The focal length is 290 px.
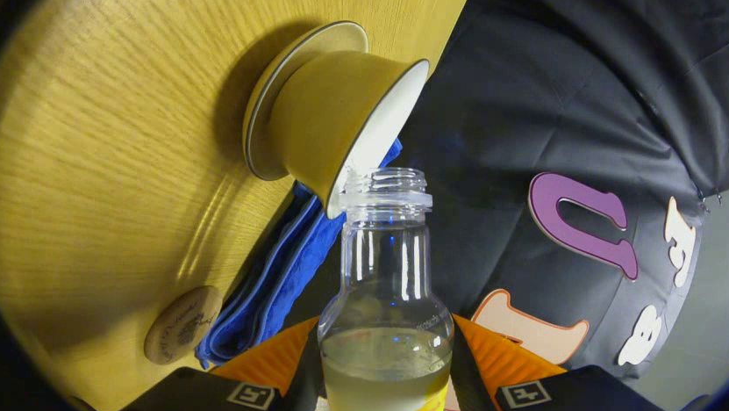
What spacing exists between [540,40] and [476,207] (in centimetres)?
48.0

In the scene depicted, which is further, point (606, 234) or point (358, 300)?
point (606, 234)

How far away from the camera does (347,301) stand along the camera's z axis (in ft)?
0.348

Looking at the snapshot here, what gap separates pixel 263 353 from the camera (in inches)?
3.71

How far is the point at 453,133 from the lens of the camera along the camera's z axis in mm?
548

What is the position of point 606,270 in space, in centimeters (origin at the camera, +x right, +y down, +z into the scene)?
(53.5, 17.7, 43.6)

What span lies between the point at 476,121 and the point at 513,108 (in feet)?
0.308

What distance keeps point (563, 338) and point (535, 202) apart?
356mm

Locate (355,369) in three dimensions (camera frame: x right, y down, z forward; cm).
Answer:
(-0.5, 7.4, 9.4)

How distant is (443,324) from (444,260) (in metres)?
0.421

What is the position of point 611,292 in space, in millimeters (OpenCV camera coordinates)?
(575, 248, 437)

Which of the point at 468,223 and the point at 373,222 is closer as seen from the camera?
the point at 373,222

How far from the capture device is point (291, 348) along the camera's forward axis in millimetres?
100

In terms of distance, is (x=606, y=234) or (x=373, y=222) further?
(x=606, y=234)

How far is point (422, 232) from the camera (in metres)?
0.105

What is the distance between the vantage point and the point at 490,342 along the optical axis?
0.317 ft

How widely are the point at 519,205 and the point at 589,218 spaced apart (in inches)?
7.31

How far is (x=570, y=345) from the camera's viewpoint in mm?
422

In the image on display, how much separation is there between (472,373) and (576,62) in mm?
719

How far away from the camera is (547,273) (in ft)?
1.545

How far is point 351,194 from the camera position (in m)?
0.105
